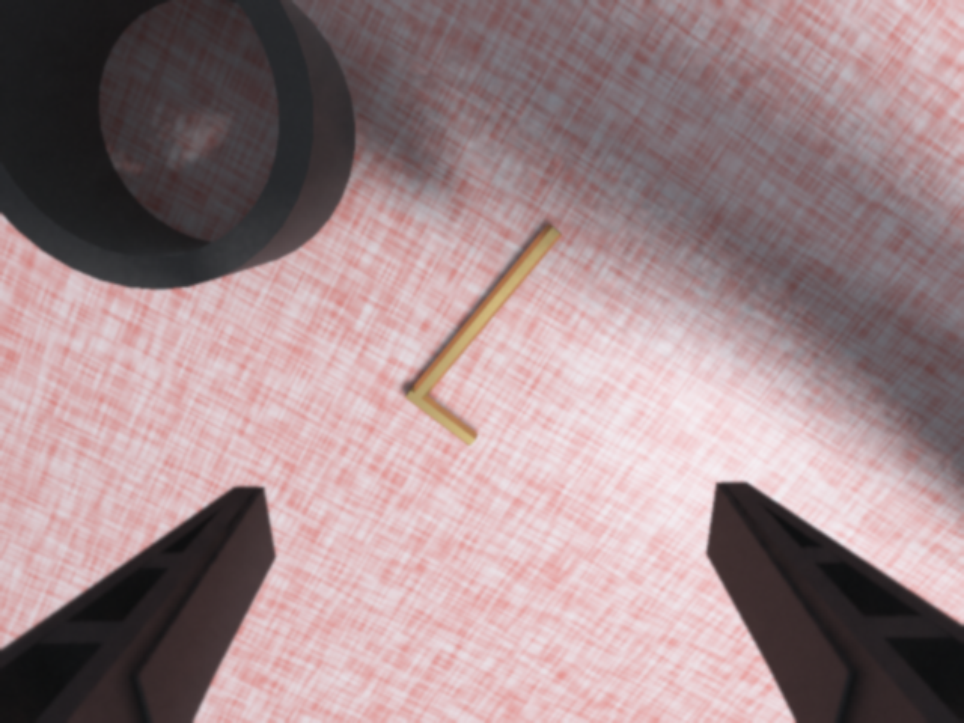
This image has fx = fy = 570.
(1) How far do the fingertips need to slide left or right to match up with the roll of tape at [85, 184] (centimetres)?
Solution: left: 12.4
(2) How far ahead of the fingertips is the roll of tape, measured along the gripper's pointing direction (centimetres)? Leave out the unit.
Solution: 10.4
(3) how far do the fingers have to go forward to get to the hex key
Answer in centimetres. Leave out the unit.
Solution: 11.5
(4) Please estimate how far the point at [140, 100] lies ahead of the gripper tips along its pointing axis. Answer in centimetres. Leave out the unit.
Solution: 12.6
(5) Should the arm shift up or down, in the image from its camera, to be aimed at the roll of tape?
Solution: up
